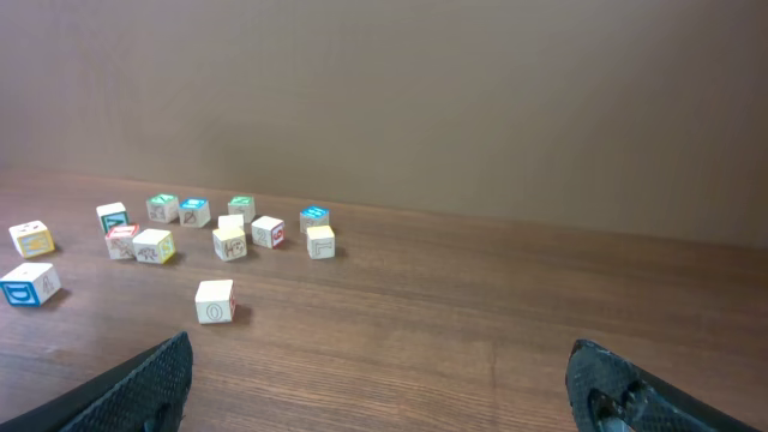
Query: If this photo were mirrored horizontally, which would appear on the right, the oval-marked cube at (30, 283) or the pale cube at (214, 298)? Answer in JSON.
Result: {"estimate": "the oval-marked cube"}
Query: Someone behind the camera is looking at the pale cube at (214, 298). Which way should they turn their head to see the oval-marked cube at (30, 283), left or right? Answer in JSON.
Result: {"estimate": "left"}
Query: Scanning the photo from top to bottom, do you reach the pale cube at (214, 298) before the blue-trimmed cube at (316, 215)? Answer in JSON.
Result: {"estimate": "no"}
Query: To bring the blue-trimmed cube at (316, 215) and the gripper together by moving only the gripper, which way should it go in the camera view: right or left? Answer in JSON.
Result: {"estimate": "left"}
